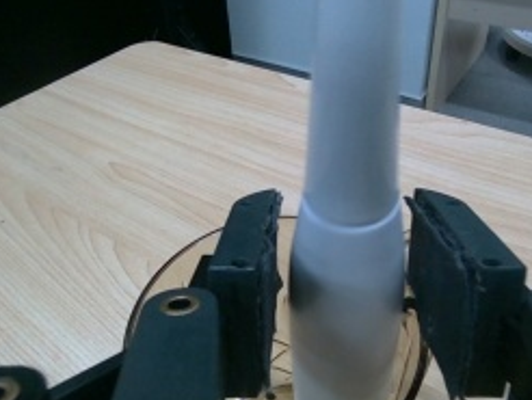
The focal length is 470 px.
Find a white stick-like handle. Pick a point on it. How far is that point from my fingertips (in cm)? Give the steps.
Where the fingertips would meet: pixel (343, 226), depth: about 11.2 cm
White stick-like handle: pixel (347, 254), depth: about 8.6 cm
Forward = object depth - fingertip depth = 8.6 - 11.2 = -2.6 cm
Right of the fingertips: about -0.1 cm
Down from the fingertips: about 0.4 cm
Distance = sqrt(forward^2 + right^2 + down^2) = sqrt((-2.6)^2 + (-0.1)^2 + 0.4^2) = 2.6 cm
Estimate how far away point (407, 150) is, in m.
0.34
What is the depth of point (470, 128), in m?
0.36
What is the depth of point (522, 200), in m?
0.30
